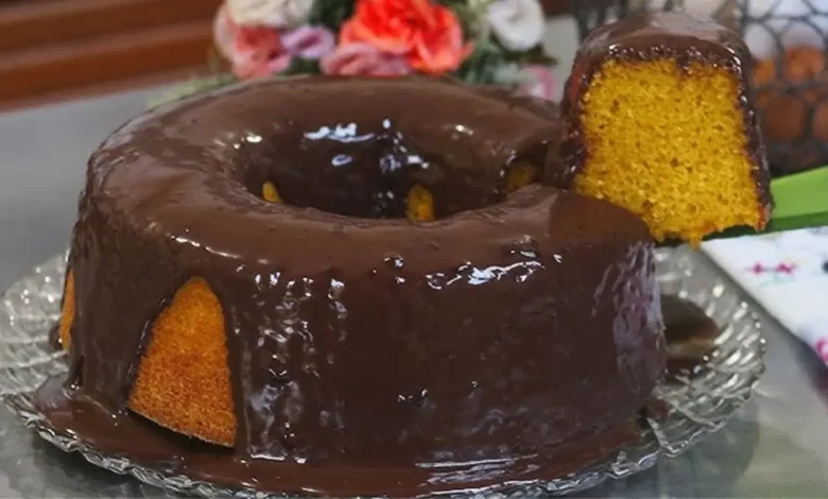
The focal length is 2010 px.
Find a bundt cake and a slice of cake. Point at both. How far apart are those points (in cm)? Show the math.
Bundt cake: pixel (351, 293), depth ≈ 78.5 cm
Slice of cake: pixel (668, 125), depth ≈ 84.0 cm
Offset in the image plane ≈ 14.7 cm
Depth offset = 84.0 - 78.5 = 5.5 cm
Total distance = √(offset in the image plane² + depth offset²) = √(14.7² + 5.5²) = 15.7 cm
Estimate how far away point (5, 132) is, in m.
1.24
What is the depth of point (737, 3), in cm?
106.3
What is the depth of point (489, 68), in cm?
113.7
